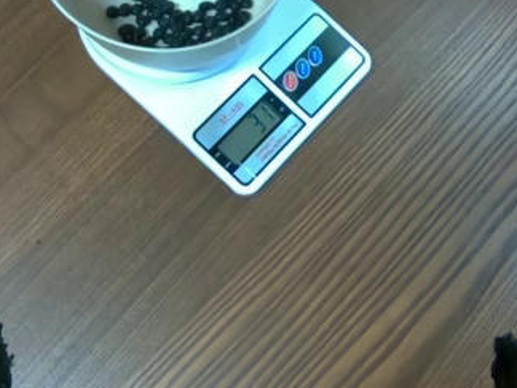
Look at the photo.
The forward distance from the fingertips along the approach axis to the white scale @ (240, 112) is 0.293 m.
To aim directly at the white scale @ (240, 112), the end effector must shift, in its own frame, down.
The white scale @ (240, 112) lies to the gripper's left.
